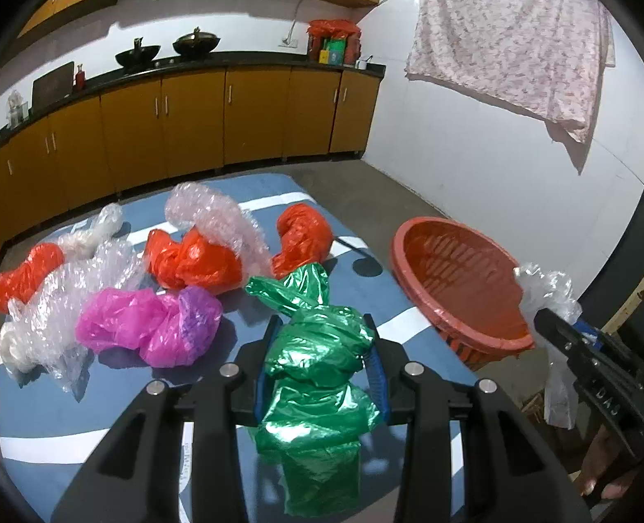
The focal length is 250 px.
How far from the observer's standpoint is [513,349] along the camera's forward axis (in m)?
0.225

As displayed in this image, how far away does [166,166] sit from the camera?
124.5 centimetres

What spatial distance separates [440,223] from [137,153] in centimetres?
154.8

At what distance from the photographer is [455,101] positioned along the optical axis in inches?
45.03

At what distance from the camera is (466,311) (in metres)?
0.458

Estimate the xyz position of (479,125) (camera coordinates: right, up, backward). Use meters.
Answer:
(0.899, 0.774, -1.082)

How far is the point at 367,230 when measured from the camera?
1.259m

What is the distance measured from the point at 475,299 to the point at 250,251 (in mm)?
453

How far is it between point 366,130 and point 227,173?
114.1 cm

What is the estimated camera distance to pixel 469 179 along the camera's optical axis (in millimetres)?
1272

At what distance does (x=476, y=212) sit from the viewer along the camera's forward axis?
130.1cm

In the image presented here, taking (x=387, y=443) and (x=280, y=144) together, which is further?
(x=280, y=144)

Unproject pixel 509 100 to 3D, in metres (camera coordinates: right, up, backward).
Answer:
(0.976, 0.838, -0.828)

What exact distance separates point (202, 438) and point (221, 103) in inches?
62.63

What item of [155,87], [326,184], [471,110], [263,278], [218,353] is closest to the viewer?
[263,278]

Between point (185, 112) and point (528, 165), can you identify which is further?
point (185, 112)

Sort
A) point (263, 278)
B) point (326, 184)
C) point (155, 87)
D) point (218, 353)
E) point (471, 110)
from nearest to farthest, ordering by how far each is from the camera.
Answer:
point (263, 278) < point (218, 353) < point (155, 87) < point (471, 110) < point (326, 184)

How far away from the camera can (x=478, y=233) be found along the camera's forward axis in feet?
1.376

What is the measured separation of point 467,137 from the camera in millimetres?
1179

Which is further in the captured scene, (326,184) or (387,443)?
(326,184)

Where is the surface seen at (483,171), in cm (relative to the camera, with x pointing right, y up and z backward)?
(92.9, 52.1, -117.4)

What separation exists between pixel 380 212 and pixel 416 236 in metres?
1.042

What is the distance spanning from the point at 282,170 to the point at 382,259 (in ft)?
3.229
